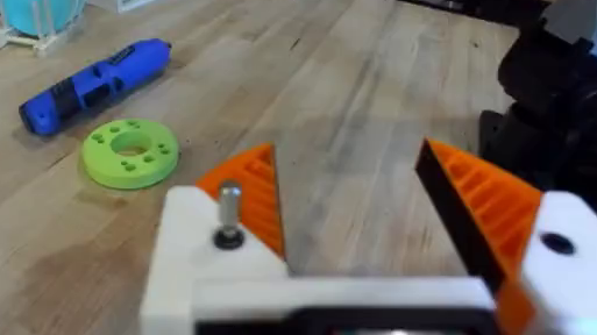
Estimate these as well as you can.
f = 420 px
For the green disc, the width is 8.6 centimeters.
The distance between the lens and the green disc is 42.3 centimeters.
